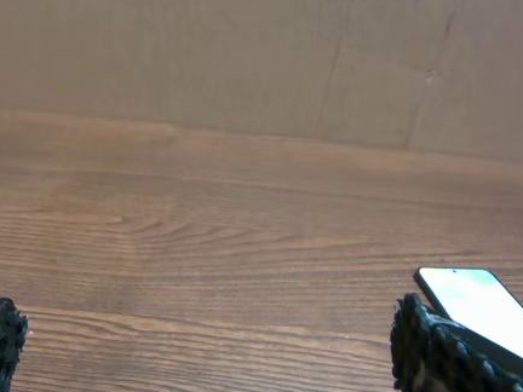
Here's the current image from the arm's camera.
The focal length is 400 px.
The approach-axis offset between the TCP and the phone located at (466, 293) is 19.5cm.
The left-right offset of the phone located at (466, 293) with respect to the end effector is 22.4cm right.
